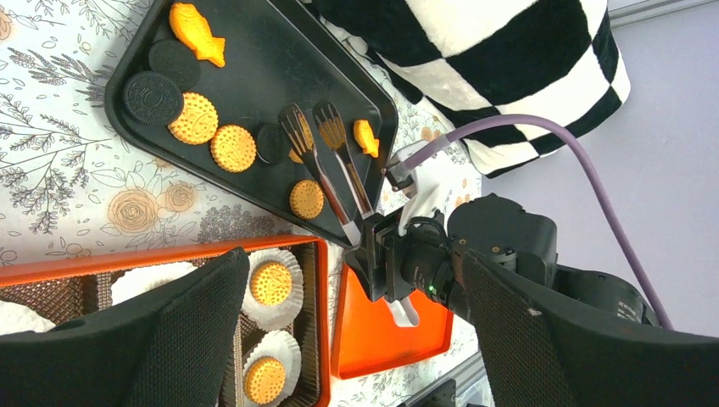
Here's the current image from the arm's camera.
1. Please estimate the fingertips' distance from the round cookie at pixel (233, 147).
0.270m
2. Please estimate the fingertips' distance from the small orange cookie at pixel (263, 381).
0.320m
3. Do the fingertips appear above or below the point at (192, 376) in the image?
above
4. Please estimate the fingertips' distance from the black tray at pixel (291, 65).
0.355m
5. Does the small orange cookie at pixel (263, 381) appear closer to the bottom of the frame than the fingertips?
yes
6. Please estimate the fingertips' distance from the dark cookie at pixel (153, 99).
0.260m
